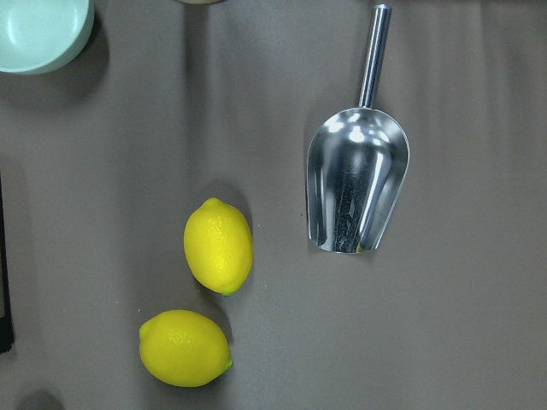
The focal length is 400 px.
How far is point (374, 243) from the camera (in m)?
0.400
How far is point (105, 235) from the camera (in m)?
0.412
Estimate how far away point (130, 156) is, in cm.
41.1
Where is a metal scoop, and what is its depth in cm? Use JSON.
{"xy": [357, 154], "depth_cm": 38.0}
